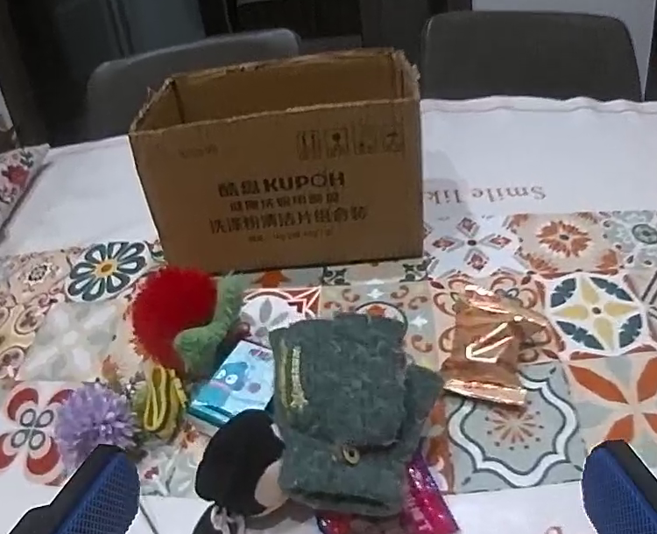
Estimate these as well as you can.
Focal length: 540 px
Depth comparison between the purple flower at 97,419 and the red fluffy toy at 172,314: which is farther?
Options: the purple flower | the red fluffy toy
the red fluffy toy
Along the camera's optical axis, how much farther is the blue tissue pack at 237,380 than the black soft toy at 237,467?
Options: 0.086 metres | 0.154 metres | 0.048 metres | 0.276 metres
0.086 metres
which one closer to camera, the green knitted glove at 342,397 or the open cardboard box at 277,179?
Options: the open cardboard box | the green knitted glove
the green knitted glove
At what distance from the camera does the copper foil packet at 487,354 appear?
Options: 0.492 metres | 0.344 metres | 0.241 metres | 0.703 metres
0.344 metres
